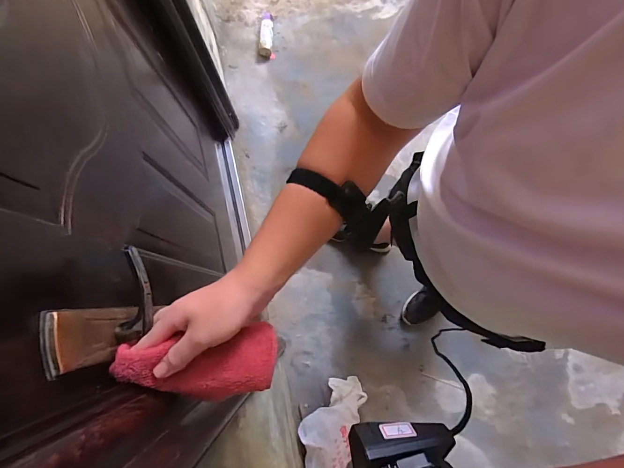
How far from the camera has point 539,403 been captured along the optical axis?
4.844 feet

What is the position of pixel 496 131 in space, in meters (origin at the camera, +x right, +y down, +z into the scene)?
(0.132, -0.074, 0.246)

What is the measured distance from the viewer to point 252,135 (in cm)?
168.3

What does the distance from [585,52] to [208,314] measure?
0.356m

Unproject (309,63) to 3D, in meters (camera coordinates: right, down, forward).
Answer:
(-0.011, -0.881, 1.773)

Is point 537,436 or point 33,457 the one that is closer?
point 33,457

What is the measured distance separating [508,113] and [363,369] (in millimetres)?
1429

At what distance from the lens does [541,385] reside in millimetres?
1492

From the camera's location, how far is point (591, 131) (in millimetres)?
197

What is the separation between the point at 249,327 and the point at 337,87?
1.595 m

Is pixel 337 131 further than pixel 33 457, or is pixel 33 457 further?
pixel 337 131

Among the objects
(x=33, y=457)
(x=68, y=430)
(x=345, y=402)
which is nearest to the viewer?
(x=33, y=457)

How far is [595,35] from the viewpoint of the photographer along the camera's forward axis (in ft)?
0.587

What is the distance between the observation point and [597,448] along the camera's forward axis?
4.693ft

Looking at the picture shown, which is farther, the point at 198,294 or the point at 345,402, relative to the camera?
the point at 345,402

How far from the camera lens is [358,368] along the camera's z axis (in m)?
1.492

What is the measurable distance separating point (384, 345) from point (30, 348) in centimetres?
132.8

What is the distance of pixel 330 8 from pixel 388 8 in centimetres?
30.9

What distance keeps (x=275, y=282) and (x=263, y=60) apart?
1671 millimetres

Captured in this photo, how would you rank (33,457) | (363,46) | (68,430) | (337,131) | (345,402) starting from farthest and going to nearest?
(363,46), (345,402), (337,131), (68,430), (33,457)

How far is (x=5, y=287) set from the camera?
0.801 meters

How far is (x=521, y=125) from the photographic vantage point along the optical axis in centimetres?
22.8

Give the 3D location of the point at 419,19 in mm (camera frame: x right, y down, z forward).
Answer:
(86, -171, 275)
